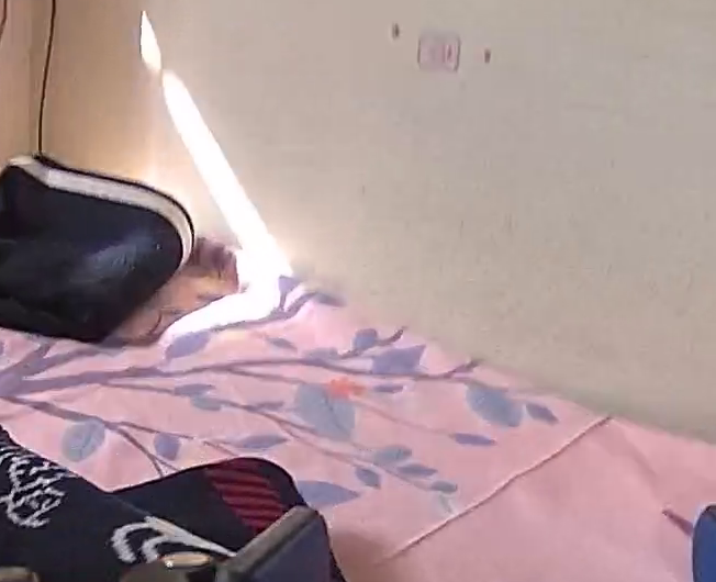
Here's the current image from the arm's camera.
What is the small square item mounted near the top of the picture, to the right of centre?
A small square wall fitting
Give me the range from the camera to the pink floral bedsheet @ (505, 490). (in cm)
42.1 cm
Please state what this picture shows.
The picture shows a pink sheet with a leaf and branch pattern beside a pale wall, with several dark items resting on it.
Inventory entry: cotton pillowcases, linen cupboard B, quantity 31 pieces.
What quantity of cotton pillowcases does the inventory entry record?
The entry records 31 pieces.
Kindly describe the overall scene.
A pink surface covered with a printed pattern of branches and leaves lies against a plain, pale wall. A dark item with a white band rests at the left, and dark fabric with white and red markings lies in the foreground. A bright streak of light falls across the wall and onto the covering.
